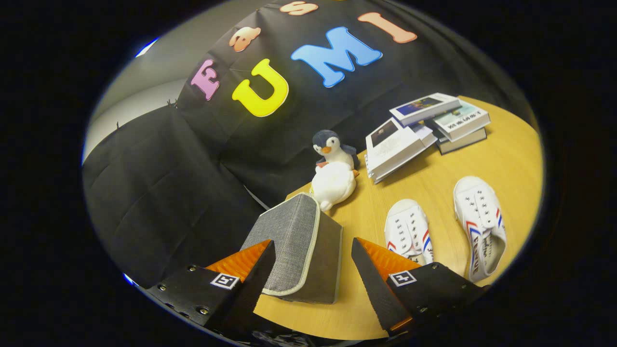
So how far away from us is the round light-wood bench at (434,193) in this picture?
11.3 inches.
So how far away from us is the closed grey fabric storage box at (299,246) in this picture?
10.1 inches.
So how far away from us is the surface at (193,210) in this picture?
30.0 inches.
